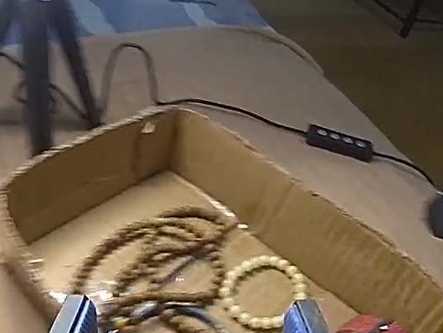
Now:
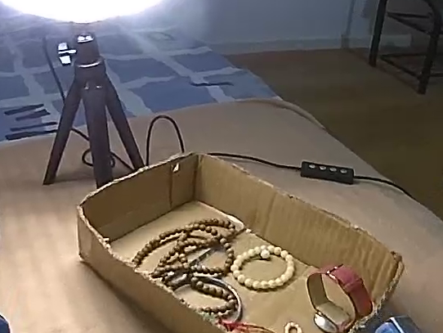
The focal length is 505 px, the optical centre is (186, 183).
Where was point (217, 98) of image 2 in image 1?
[196, 21]
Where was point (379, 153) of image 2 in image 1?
[358, 98]
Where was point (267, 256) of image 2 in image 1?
[268, 270]
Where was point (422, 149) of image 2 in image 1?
[404, 100]
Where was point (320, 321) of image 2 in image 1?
out of view
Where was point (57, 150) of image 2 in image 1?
out of view
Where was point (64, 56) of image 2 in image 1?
out of view
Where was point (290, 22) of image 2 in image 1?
out of view
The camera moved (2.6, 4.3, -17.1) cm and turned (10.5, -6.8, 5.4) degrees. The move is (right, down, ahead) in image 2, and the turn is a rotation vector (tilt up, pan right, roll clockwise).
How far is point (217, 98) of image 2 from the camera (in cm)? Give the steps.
Match in image 1: (196, 21)
Lens distortion: too large to triangulate
Depth ≈ 85.0 cm
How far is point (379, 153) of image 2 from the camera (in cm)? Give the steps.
Match in image 1: (358, 98)
Lens distortion: too large to triangulate
Depth ≈ 140.5 cm
